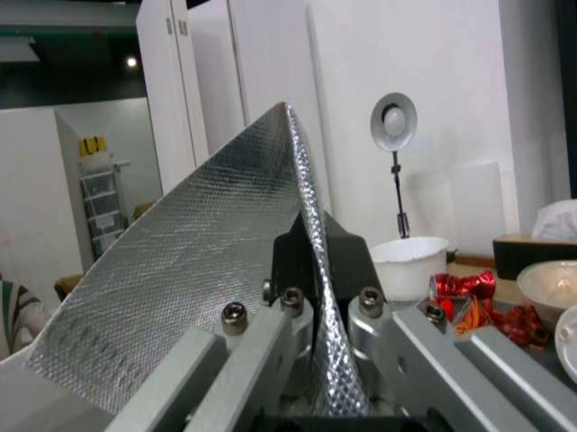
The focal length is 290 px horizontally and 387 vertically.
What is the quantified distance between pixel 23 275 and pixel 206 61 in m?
2.759

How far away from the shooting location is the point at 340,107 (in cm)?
145.4

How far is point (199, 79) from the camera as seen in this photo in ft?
4.671

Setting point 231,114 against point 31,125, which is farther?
point 31,125

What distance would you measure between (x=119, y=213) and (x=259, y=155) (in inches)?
163.02

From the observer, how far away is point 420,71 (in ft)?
3.343

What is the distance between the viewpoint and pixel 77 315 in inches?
6.42

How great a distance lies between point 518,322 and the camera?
0.515 m

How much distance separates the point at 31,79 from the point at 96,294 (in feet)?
20.914

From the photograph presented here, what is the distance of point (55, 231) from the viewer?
2.955 metres

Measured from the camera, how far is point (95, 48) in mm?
4805

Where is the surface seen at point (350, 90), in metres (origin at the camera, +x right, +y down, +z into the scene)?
(0.289, -0.450, 1.366)

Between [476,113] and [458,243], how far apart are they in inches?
12.17

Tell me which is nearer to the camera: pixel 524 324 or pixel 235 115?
pixel 524 324

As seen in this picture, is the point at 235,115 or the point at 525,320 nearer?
the point at 525,320

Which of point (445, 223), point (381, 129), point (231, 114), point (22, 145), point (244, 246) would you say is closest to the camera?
point (244, 246)

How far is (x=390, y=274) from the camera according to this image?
75.6cm

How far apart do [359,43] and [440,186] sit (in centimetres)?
59.3

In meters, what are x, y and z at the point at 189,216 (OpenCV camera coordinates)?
(-0.058, -0.001, 0.173)

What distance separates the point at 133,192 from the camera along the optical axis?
5.210 meters

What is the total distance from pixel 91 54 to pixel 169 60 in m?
5.047

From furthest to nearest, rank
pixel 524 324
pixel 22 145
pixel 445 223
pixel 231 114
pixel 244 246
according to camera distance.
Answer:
pixel 22 145
pixel 231 114
pixel 445 223
pixel 524 324
pixel 244 246

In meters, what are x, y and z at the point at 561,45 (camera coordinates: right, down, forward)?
(0.715, -0.343, 0.760)
